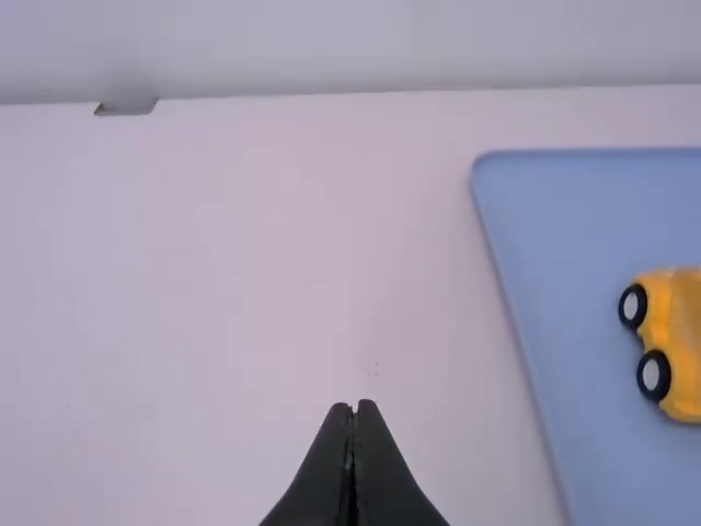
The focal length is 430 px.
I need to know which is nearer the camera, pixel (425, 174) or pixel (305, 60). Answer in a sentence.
In the comparison between pixel (425, 174) and pixel (305, 60), the closer to the camera is pixel (425, 174).

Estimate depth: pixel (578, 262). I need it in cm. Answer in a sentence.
From the viewpoint of this photo, pixel (578, 262) is 31.6 centimetres away.

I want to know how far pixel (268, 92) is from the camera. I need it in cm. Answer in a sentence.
The depth of pixel (268, 92) is 51.0 centimetres.

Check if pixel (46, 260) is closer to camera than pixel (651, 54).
Yes.

